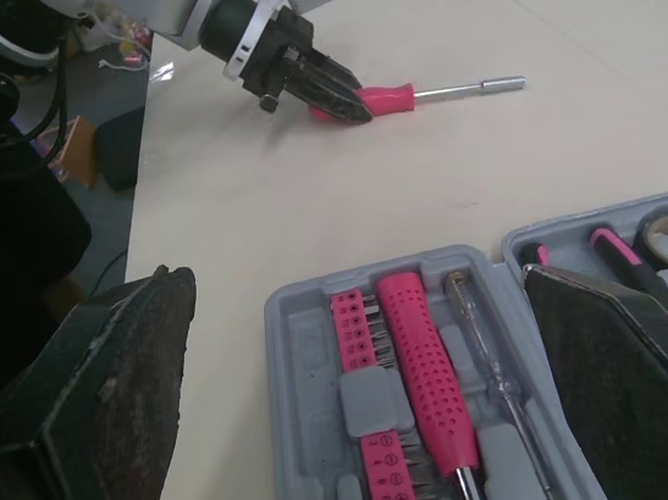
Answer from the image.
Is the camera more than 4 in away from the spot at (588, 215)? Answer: Yes.
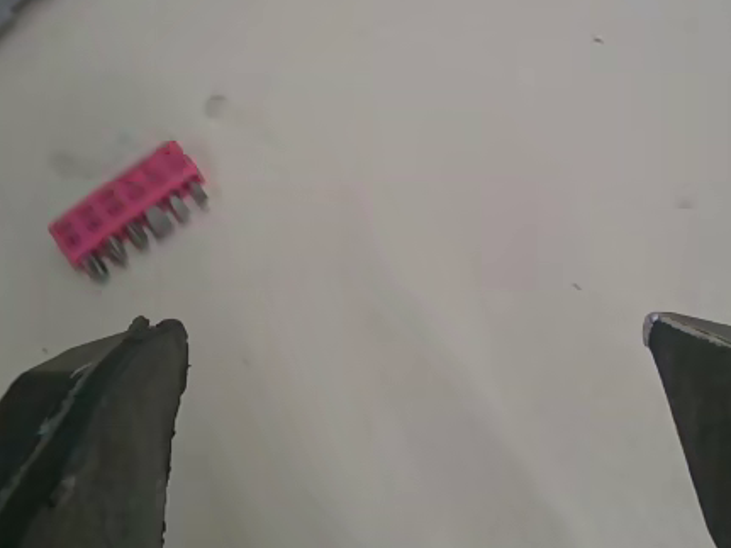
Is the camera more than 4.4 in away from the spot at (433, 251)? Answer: Yes.
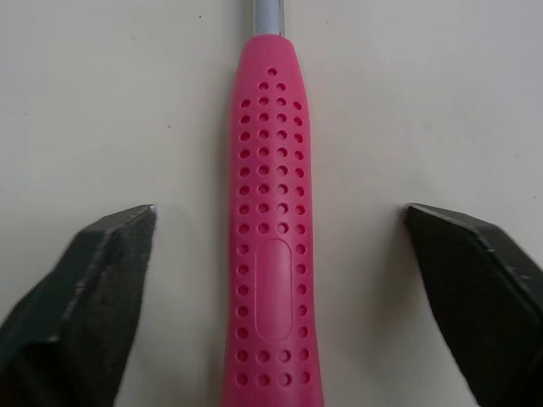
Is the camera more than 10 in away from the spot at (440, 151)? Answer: No.
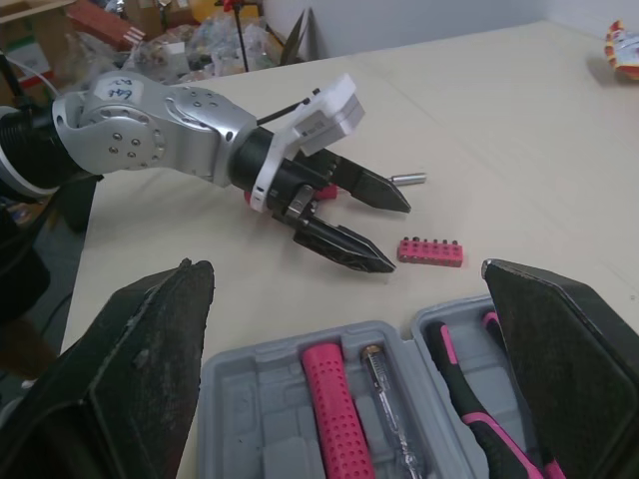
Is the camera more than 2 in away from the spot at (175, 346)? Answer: Yes.
